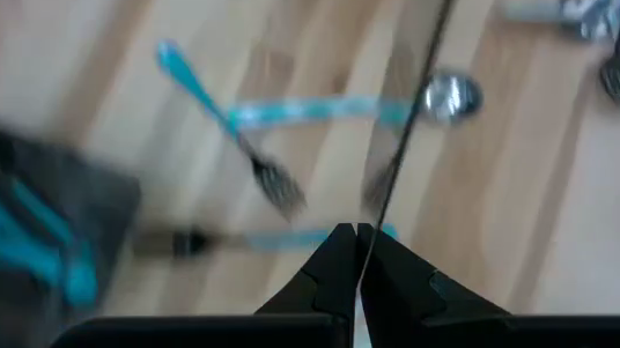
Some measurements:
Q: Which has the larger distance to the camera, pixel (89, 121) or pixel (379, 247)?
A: pixel (89, 121)
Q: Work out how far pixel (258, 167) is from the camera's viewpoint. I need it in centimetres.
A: 30
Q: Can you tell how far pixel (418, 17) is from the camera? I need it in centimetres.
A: 31
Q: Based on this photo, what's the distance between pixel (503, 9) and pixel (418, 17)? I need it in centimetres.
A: 7
